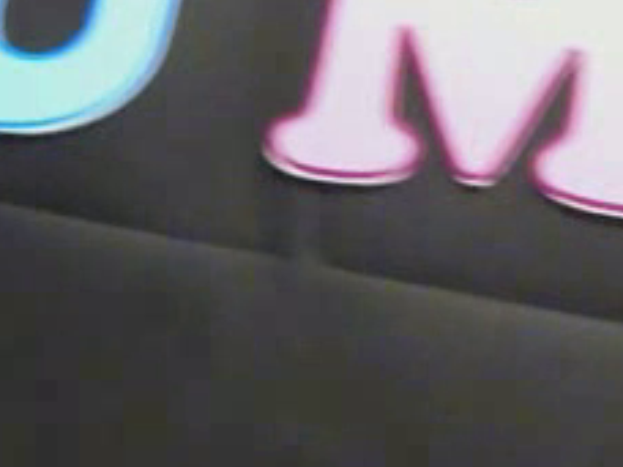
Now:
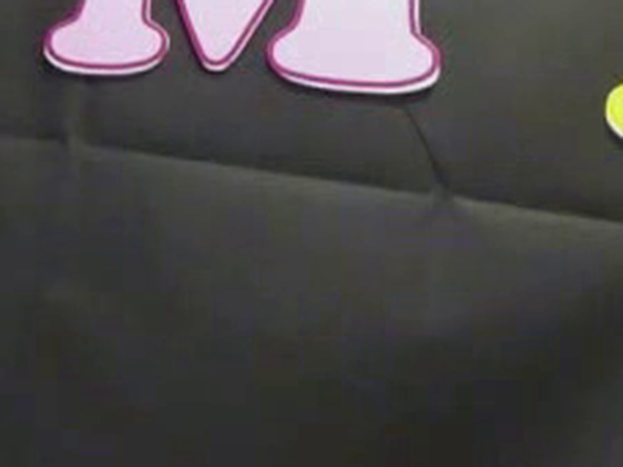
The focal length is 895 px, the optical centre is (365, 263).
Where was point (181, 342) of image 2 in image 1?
out of view
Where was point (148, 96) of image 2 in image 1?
[393, 212]
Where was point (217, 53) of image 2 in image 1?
[475, 165]
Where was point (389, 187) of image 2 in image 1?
out of view
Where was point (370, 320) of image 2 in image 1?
out of view
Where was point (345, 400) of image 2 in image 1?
out of view
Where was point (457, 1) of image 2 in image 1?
out of view
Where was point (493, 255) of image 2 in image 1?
out of view
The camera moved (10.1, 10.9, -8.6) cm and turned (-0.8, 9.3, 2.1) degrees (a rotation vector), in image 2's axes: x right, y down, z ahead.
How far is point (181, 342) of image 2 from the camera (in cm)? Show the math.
In image 1: out of view, so can't triangulate
Depth by eye ≈ 72.7 cm
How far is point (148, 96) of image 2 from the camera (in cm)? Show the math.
In image 1: (393, 212)
Lens distortion: too large to triangulate
Depth by eye ≈ 74.6 cm
